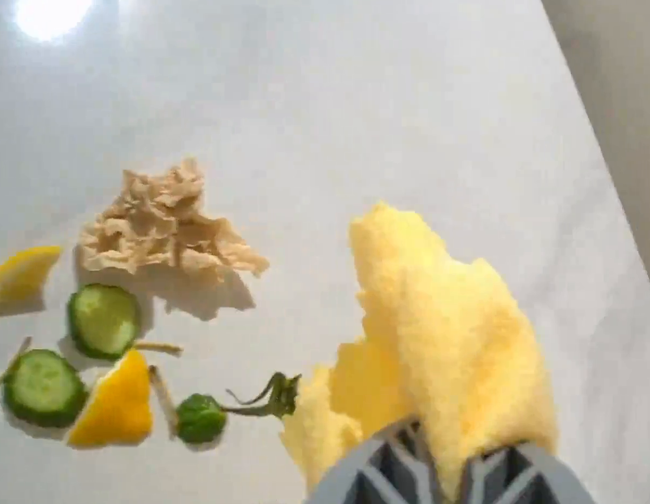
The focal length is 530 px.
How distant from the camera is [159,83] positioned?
11.33 inches

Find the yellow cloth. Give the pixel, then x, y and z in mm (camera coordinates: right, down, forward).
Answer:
[450, 345], at (23, 18, 99)

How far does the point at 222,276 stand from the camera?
264 millimetres

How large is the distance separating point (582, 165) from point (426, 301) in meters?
0.674

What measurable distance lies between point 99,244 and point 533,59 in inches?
26.84

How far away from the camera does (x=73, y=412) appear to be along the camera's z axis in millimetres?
198

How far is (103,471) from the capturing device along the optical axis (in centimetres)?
19.9

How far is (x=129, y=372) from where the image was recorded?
21.4 centimetres

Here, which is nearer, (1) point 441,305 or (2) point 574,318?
(1) point 441,305

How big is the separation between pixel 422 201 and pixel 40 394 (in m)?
0.280

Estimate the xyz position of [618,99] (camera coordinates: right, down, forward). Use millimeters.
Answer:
(525, -291, 881)

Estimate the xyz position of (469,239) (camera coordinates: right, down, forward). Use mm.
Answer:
(113, -12, 417)

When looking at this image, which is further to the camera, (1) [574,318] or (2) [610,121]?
(2) [610,121]

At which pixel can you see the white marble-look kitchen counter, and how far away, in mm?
(226, 84), 318 mm

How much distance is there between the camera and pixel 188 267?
246 mm

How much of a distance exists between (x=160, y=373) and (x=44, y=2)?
0.609 feet

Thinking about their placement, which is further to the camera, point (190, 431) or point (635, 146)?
point (635, 146)

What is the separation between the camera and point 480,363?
0.321 ft

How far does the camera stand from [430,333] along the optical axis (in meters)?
0.102
